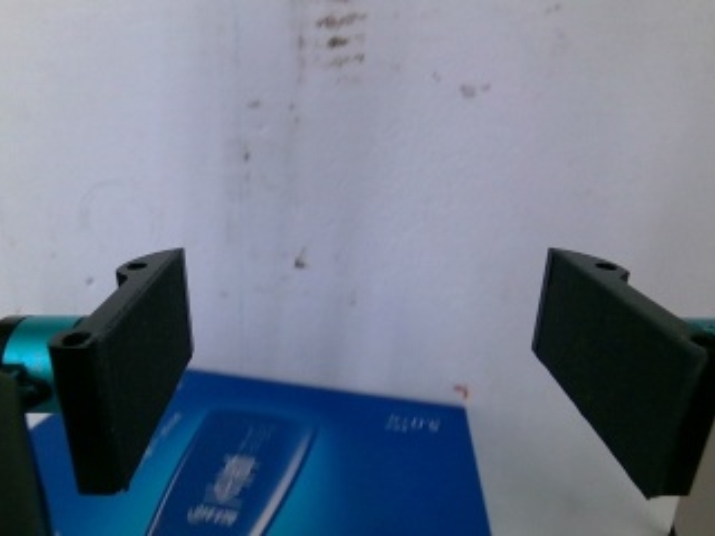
Taking depth into account, pixel (262, 445) and the blue box at (262, 458) are 1.1 cm apart.
From the lens, the blue box at (262, 458) is about 25.1 cm away.
Of pixel (452, 483) and pixel (421, 349), nearest the camera position is pixel (452, 483).
The direct distance between pixel (161, 496) and pixel (421, 349) works out to 17.5 cm.
The picture puts pixel (637, 88) at a depth of 27.3 cm.
Between pixel (161, 496) and pixel (244, 416), the one lying at greater depth is pixel (244, 416).
Pixel (262, 445) has a depth from the camera of 26.1 cm.
The distance between the camera and pixel (593, 168) comes out to 28.5 cm.
